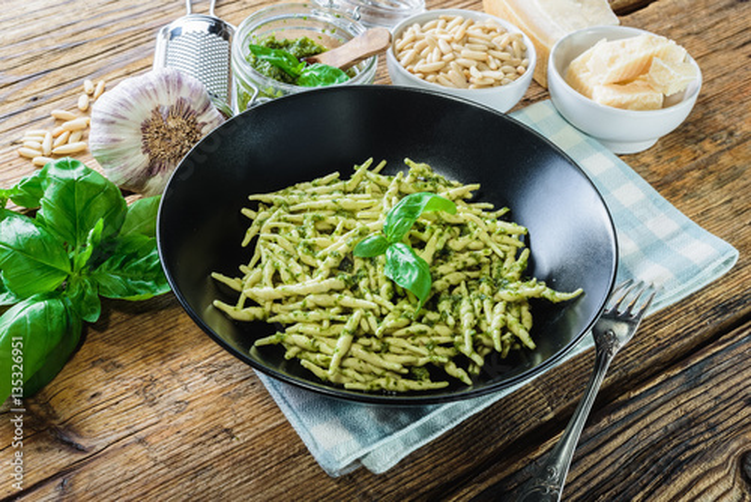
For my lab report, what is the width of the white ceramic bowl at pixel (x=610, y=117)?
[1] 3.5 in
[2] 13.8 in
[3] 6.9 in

1

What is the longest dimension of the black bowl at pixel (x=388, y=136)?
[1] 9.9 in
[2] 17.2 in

1

